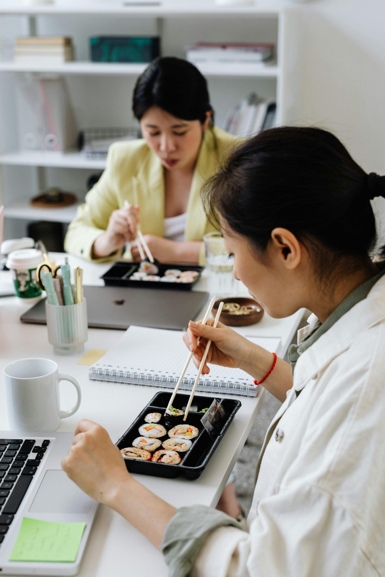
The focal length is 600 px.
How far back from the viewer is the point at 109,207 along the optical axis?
2.14 metres

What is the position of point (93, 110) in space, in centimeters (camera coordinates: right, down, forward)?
(-54, -97, 325)

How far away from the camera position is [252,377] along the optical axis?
1.11 metres

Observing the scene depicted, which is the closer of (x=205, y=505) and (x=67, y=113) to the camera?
(x=205, y=505)

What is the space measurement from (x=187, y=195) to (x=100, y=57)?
3.60 ft

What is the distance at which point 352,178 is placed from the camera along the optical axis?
2.48 feet

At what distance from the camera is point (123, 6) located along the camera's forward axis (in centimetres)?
265

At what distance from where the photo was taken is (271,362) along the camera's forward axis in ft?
3.62

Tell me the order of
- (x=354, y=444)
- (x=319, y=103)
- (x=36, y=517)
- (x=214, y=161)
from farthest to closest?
(x=319, y=103) → (x=214, y=161) → (x=36, y=517) → (x=354, y=444)

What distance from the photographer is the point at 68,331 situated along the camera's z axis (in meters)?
1.24

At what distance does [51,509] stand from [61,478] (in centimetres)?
7

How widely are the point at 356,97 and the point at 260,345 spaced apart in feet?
6.38

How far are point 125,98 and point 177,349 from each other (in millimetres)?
2263

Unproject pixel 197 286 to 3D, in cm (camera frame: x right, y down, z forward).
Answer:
(1, -1, 166)

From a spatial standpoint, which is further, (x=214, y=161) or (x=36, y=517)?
(x=214, y=161)

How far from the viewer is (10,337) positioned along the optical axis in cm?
136

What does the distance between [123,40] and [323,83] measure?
3.15ft

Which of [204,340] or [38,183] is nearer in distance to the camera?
[204,340]

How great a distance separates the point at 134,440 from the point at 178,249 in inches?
40.3

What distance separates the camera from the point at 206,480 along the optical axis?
33.5 inches

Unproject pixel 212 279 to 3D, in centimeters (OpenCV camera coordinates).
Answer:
(5, -2, 158)

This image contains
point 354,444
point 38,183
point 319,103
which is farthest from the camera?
point 38,183

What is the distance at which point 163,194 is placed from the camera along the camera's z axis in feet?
6.92
